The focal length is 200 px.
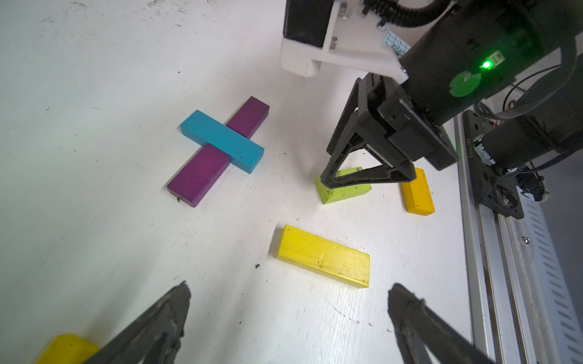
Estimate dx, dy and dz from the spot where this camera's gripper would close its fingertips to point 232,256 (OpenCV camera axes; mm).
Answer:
(-51, 16, 91)

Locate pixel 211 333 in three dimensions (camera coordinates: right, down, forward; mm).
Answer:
(-60, 112, 158)

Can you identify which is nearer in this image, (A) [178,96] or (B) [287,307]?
(B) [287,307]

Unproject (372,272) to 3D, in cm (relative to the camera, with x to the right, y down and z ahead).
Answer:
(8.6, 9.0, 21.0)

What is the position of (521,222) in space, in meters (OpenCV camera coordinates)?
(0.333, 0.058, 0.291)

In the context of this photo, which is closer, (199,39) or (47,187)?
(47,187)

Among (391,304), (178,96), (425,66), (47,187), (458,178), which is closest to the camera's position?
(391,304)

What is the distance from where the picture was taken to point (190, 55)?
0.297 metres

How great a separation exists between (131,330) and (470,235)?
351 millimetres

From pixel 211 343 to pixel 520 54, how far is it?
261 mm

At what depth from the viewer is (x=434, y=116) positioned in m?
0.138

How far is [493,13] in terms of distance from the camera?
0.343 feet

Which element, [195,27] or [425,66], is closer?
[425,66]

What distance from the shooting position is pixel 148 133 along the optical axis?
0.224m

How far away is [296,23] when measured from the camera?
5.20 inches

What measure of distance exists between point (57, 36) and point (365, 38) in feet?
1.229

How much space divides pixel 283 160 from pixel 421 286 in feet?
0.647

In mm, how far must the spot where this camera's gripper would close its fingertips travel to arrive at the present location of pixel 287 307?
99

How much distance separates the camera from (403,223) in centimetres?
24.7

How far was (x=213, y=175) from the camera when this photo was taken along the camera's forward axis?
0.204m

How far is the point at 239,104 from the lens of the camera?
27.5cm

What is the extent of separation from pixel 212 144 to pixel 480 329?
0.333m

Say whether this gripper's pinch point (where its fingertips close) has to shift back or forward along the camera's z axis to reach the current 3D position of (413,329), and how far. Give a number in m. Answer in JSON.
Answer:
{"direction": "back", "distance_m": 0.018}

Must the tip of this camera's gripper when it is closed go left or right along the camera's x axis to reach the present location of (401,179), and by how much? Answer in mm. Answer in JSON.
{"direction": "right", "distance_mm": 94}

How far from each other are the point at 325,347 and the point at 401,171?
5.90 inches

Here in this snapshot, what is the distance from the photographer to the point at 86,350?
0.131m

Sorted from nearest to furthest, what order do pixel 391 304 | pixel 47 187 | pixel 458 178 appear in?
pixel 391 304 → pixel 47 187 → pixel 458 178
